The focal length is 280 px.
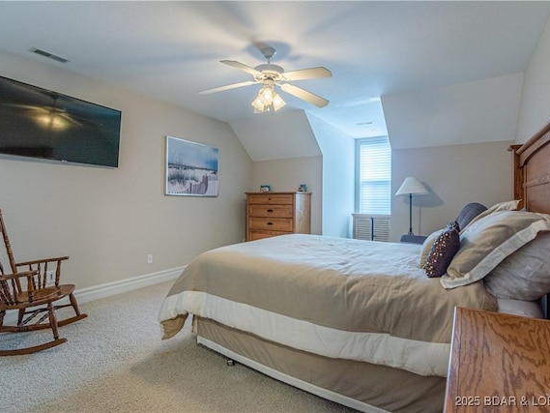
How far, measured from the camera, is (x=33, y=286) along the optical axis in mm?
2126

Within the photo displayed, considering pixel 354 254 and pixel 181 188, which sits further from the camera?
pixel 181 188

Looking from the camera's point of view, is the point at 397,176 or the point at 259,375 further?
the point at 397,176

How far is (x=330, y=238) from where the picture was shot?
2776 mm

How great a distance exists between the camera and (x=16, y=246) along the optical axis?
263cm

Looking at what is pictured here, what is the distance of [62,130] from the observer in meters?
2.79

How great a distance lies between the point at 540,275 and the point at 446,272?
34cm

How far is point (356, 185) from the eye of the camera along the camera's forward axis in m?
5.64

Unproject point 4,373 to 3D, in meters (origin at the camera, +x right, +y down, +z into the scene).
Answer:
(-1.69, 1.05, 1.82)

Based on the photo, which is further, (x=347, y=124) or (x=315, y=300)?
(x=347, y=124)

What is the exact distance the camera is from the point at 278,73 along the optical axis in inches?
87.5

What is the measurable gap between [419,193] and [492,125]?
1126 mm

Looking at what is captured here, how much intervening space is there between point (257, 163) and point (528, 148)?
13.5 feet

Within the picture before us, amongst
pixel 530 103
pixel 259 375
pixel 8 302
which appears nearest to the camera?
pixel 259 375

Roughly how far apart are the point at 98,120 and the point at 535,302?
3.74 meters

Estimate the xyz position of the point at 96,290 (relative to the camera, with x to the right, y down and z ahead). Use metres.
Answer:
(-1.93, 0.91, 3.13)

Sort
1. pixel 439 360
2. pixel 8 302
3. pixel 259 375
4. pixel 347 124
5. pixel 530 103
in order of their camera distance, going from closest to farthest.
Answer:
pixel 439 360
pixel 259 375
pixel 8 302
pixel 530 103
pixel 347 124

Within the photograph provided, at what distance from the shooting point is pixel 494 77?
284cm

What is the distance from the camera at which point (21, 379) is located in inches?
69.3

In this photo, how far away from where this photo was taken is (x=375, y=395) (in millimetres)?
1350

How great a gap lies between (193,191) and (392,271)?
11.0 feet

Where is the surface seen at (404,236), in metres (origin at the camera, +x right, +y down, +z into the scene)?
(1.66, 0.38, 3.55)

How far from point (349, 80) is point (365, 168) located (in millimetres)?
2800
